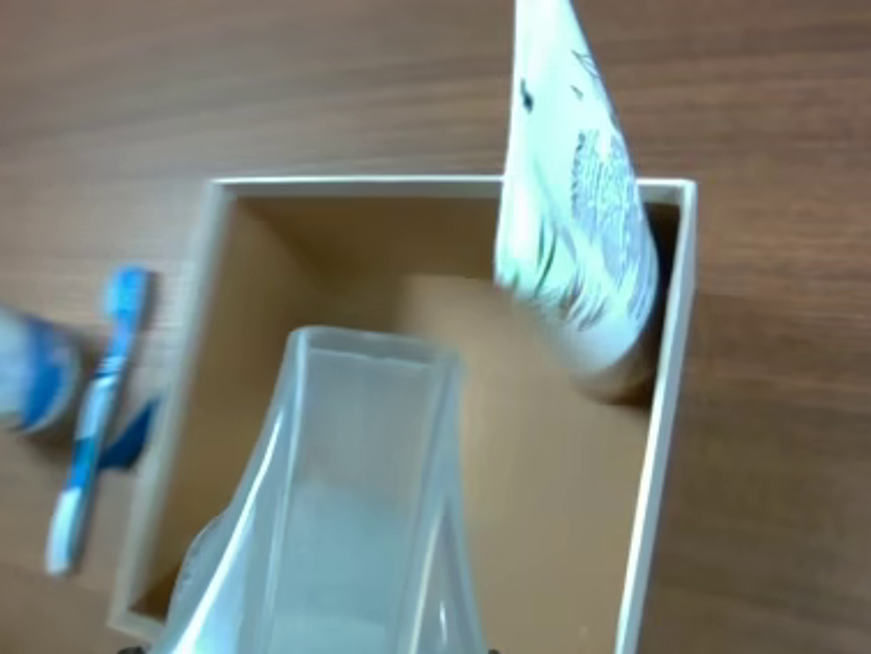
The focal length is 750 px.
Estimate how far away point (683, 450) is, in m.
0.312
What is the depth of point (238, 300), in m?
0.329
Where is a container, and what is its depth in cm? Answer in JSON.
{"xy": [326, 252], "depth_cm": 36.0}
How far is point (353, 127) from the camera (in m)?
0.411
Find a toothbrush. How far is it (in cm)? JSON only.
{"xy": [125, 298], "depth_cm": 44.7}
